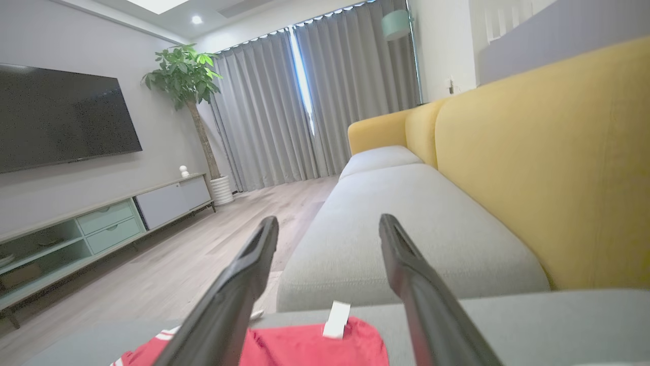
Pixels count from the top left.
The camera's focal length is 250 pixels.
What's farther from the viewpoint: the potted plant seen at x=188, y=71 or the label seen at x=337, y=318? the potted plant
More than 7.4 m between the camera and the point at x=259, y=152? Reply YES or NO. NO
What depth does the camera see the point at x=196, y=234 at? 2.30 m
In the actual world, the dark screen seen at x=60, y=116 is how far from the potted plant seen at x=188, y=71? 1.33 m
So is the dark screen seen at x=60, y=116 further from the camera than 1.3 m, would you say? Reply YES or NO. YES
